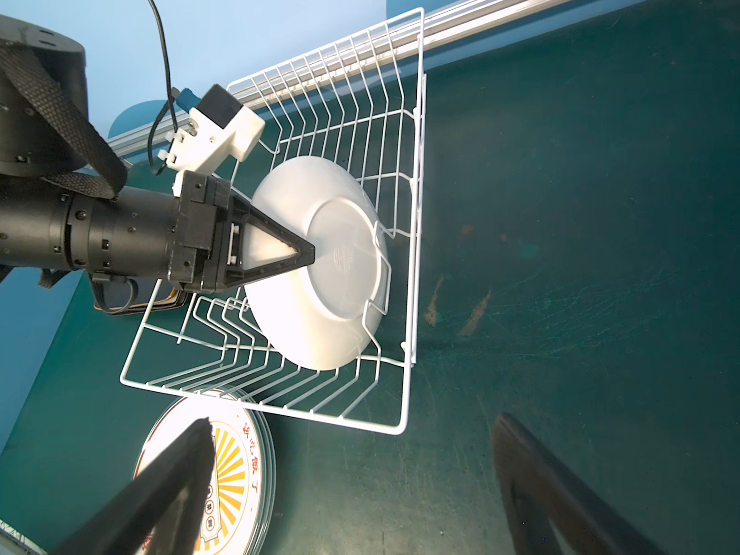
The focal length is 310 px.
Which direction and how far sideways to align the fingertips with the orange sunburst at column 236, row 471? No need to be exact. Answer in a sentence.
That's 124 mm left.

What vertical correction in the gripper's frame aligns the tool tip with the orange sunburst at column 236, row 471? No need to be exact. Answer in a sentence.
It's 283 mm down.

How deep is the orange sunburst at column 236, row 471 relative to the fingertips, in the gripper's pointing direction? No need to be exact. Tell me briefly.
About 153 mm.

